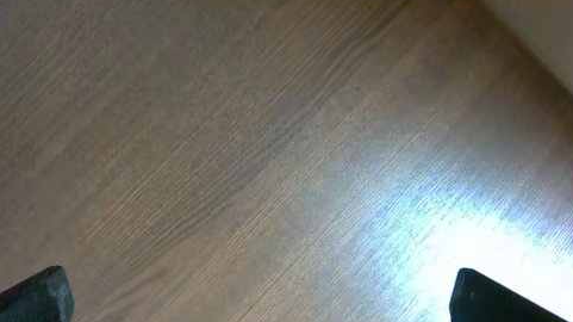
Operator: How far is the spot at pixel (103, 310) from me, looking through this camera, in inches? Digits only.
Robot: 12.5
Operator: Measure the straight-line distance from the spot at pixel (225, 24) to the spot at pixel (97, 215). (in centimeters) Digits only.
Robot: 19.4
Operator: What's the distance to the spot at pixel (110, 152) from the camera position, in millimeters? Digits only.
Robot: 313
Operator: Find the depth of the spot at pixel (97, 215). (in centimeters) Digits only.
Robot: 31.3
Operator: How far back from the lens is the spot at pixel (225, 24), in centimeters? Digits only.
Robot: 32.7
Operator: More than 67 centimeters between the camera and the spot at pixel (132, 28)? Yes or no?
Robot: no
